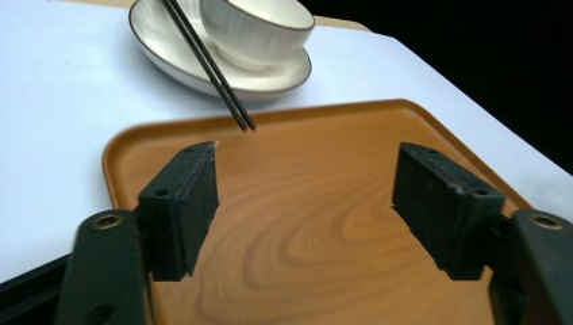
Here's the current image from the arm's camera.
Prompt: Please tell me the depth of the tray at <325, 224> as seen from the camera. Answer in centimeters.
Response: About 21.4 centimetres from the camera.

Prompt: Estimate the distance from the camera to the chopsticks at <210, 67>. Answer in centimeters.
Response: Estimated at 24.1 centimetres.

Prompt: Identify the one closer to the camera: pixel <264, 309> or pixel <477, 232>.
Response: Pixel <477, 232> is closer to the camera.

Prompt: For pixel <16, 29> and pixel <123, 233>, whose distance to the camera is larger?
Response: Looks like pixel <16, 29>.

Prompt: distance from the chopsticks at <210, 67> to the tray at <325, 224>? Answer in centimeters.
Response: Close to 15.6 centimetres.

Prompt: what is distance between pixel <16, 29> and pixel <412, 98>
Answer in centimeters.
Response: It's about 45.5 centimetres.

Prompt: distance from pixel <207, 289> to pixel <477, 232>? Answer in centimeters.
Response: The distance is about 13.4 centimetres.

